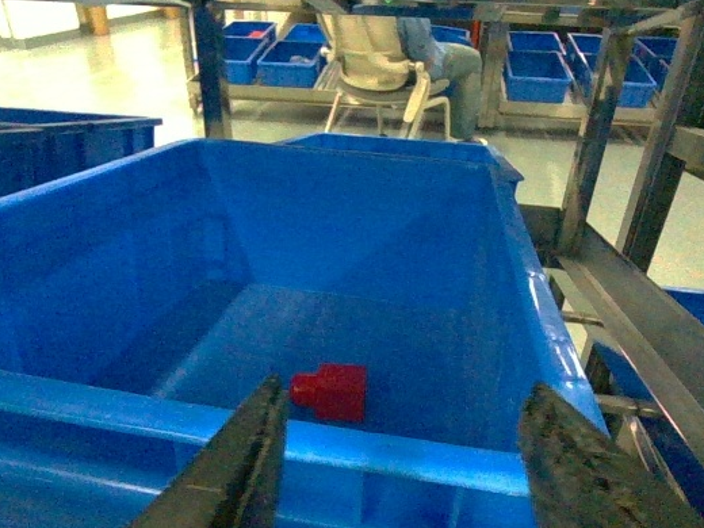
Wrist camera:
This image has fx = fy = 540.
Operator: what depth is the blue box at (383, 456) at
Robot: Close to 146 mm.
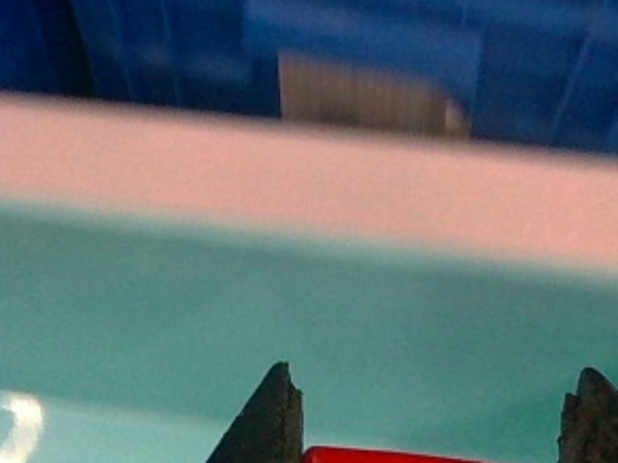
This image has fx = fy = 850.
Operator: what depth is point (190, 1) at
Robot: Close to 381 mm.
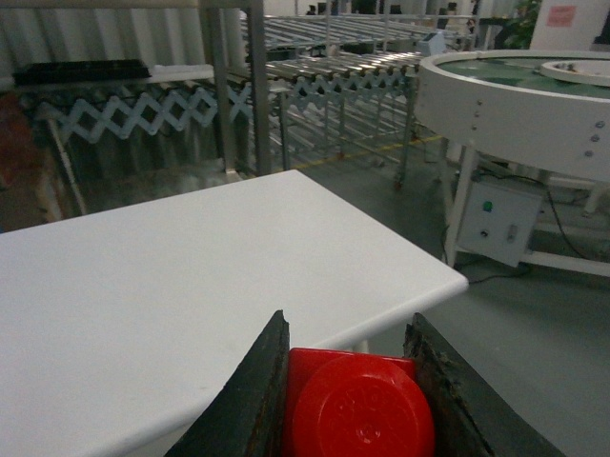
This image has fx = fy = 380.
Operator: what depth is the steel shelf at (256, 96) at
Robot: Close to 1105 mm.
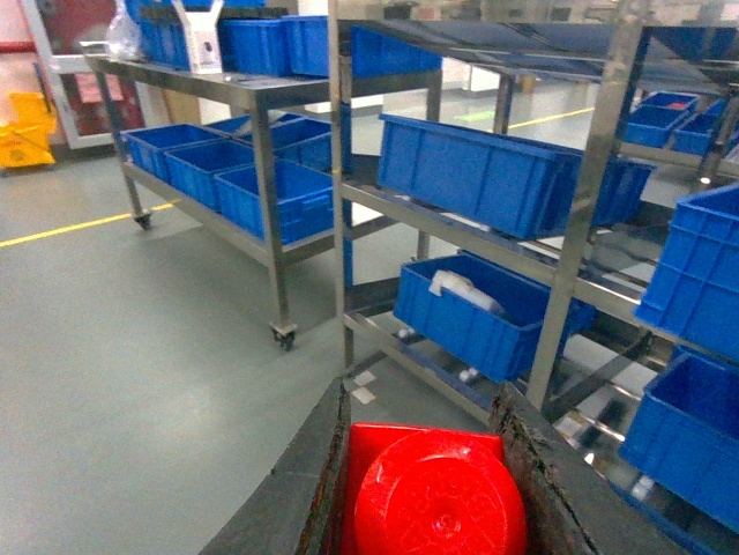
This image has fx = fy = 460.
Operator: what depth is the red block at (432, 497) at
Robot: Close to 72 mm.
